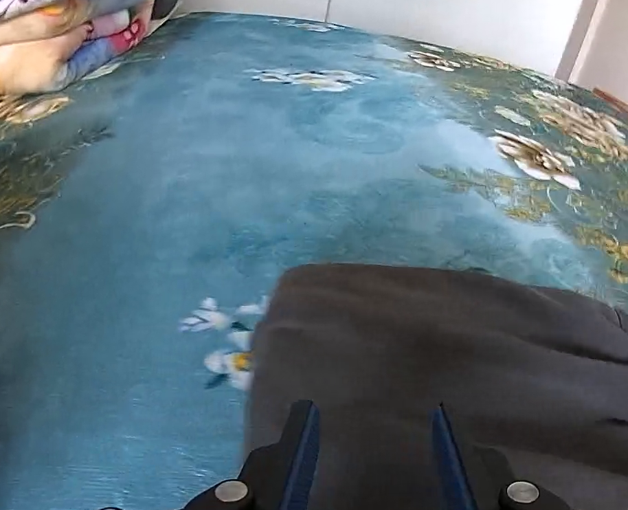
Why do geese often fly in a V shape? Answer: Flying in a V lets each bird save energy by using the rising air from the wings of the bird ahead.
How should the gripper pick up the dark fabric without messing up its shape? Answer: Grip it gently through all its layers and lift slowly so that it stays folded.
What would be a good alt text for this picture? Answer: A gripper reaches toward a dark folded cloth lying on a blue surface patterned with flowers.
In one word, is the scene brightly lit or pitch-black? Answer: Bright
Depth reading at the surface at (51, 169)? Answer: 40.4cm
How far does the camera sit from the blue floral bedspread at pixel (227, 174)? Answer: 41.7cm
